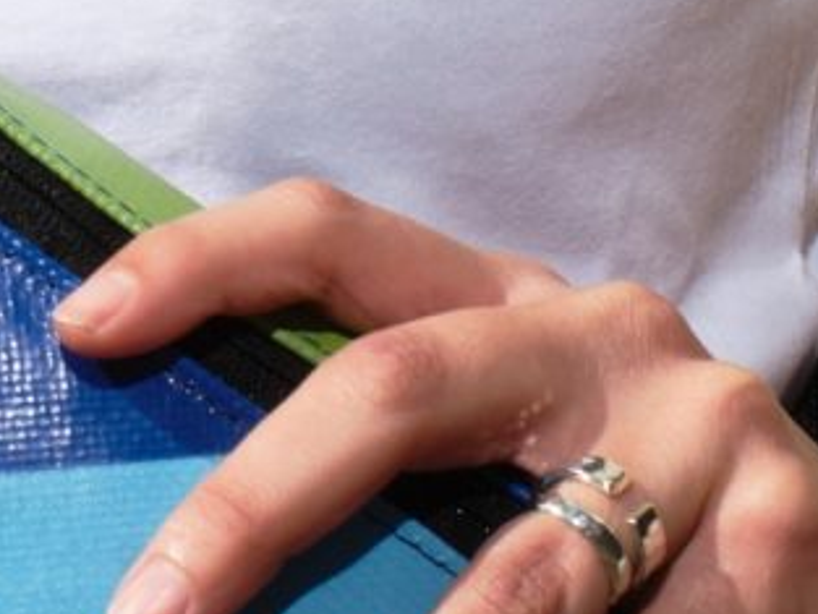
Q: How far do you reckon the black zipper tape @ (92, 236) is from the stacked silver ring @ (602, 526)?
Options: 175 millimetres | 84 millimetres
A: 84 millimetres
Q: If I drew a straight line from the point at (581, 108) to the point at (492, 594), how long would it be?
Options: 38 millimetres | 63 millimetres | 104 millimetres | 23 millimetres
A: 104 millimetres
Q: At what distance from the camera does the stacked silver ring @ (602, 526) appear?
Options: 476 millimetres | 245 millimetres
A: 476 millimetres
